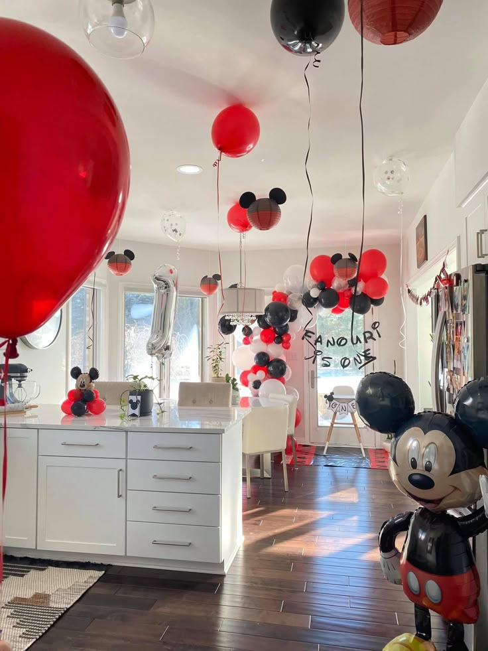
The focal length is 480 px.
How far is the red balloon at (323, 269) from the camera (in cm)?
494.9
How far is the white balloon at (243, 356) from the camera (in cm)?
601.2
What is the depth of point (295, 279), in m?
5.43
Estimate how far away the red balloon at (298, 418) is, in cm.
597.7
